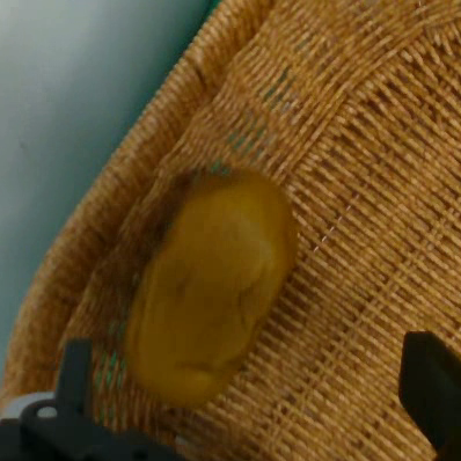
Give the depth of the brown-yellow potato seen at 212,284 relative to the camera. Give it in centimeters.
Depth: 24.7 centimeters.
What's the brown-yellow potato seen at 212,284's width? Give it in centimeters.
Just about 4.6 centimeters.
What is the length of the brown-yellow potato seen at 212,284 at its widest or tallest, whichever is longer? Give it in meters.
0.091 meters end to end.
